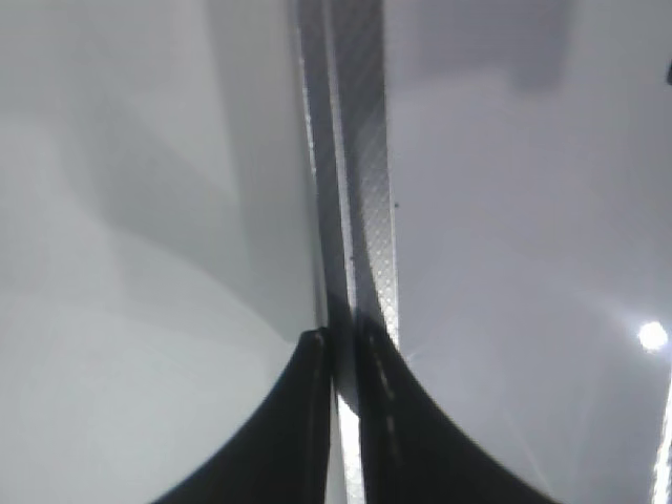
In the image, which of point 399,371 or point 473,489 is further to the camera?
point 399,371

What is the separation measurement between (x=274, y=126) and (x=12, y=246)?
2.78 inches

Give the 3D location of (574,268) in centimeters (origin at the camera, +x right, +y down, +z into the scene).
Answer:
(5.9, 0.8, 13.0)

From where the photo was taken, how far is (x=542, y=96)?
0.112 metres

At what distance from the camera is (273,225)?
0.126 metres

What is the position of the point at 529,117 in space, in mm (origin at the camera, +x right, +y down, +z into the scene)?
(42, -26, 113)

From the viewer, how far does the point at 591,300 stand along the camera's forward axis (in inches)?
5.27

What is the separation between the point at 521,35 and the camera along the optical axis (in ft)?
0.362

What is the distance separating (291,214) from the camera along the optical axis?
125 millimetres

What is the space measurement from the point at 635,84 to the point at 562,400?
8.4 centimetres

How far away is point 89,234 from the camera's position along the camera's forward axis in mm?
126

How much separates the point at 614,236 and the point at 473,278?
36 mm

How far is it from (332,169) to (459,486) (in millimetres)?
70

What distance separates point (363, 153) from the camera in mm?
116

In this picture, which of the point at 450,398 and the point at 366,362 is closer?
the point at 366,362

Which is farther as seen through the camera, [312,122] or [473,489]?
[312,122]

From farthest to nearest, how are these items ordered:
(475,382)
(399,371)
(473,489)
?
(475,382) > (399,371) > (473,489)

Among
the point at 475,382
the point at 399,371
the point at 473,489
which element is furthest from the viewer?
the point at 475,382

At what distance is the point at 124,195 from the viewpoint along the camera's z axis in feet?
0.401

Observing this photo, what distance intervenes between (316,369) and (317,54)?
0.065 m

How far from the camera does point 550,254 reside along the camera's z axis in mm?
129

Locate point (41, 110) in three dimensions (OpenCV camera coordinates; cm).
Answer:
(-6.5, -2.8, 11.4)

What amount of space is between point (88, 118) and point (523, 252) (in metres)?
0.106
